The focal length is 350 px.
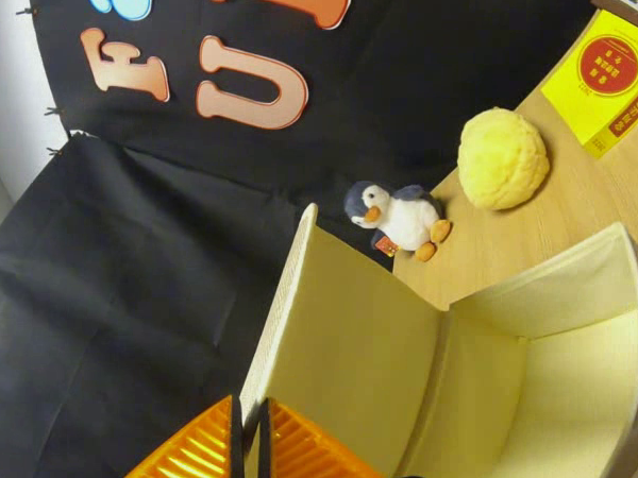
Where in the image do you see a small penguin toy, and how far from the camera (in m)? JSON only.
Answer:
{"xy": [402, 219], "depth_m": 0.702}

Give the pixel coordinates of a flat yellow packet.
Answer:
(609, 80)

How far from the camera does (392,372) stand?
0.722 ft

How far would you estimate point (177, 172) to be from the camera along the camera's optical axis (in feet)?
3.705

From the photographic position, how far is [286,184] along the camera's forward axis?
1125 mm

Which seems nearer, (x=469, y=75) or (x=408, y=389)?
(x=408, y=389)

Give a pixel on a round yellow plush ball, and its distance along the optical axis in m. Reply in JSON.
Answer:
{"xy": [502, 158], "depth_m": 0.450}

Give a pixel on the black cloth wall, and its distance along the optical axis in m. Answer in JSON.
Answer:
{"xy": [110, 306], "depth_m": 0.868}

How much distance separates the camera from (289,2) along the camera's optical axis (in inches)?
22.03

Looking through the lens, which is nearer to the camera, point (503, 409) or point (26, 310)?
point (503, 409)

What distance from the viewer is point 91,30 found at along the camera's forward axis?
0.650 m

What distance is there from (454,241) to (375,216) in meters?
0.170

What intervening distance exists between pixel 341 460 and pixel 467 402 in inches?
9.07

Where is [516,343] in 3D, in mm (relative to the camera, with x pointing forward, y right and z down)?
(327, 225, 125)

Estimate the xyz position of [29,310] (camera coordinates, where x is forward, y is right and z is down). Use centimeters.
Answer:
(75.4, -84.9, 24.2)

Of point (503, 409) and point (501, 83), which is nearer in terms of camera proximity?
point (503, 409)

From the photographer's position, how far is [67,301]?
2.697 feet

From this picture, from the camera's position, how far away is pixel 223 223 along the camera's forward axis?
1.119 meters

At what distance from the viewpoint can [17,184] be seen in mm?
1793

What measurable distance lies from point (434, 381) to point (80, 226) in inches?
44.24

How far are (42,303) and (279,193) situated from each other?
34.57 inches
